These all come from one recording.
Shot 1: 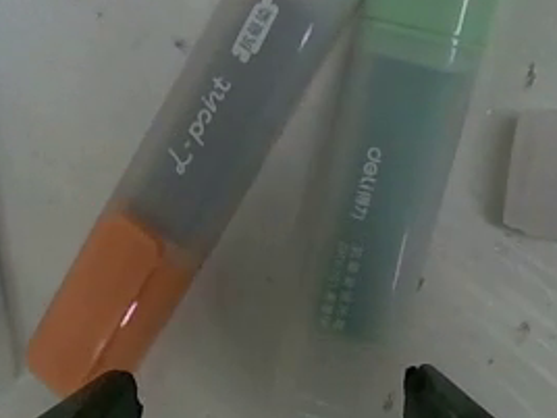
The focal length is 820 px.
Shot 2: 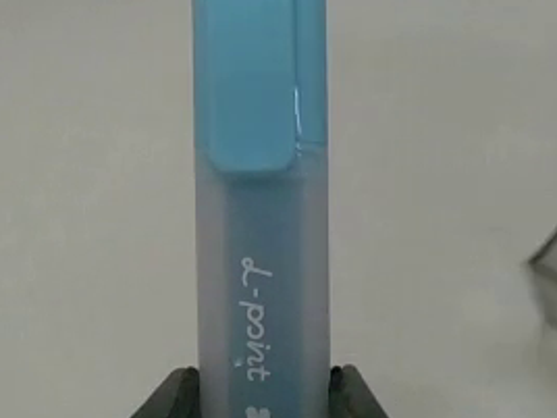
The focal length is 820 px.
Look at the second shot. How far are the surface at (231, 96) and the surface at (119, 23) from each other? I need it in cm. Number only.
32.6
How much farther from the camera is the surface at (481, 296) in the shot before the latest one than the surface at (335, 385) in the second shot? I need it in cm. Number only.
3.4
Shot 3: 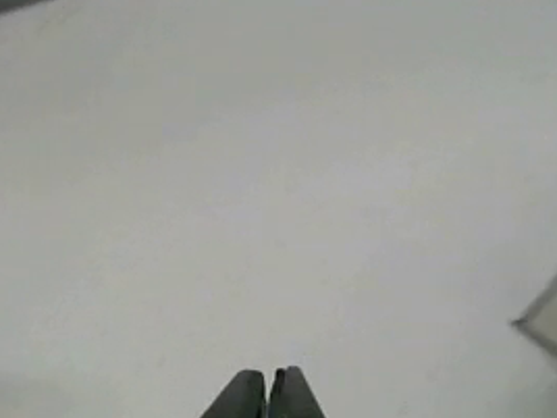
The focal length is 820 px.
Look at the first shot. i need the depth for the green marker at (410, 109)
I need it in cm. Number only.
15.3
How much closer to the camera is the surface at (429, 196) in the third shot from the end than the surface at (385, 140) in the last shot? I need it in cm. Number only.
31.0
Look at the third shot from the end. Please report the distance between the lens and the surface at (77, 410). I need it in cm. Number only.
11.9
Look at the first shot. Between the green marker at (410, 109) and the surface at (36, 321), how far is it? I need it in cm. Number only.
10.1
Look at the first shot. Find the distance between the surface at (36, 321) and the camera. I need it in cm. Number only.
19.3
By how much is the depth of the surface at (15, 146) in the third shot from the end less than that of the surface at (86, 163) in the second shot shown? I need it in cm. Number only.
22.5
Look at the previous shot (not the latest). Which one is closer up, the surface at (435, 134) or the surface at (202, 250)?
surface at (202, 250)
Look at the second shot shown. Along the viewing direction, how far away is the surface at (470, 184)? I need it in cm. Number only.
33.7
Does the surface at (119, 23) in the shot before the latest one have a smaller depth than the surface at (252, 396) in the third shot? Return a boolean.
False
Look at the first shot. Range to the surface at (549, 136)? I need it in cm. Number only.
15.3
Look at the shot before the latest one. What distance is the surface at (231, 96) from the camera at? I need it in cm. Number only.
14.0
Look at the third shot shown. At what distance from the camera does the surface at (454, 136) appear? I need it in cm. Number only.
44.1
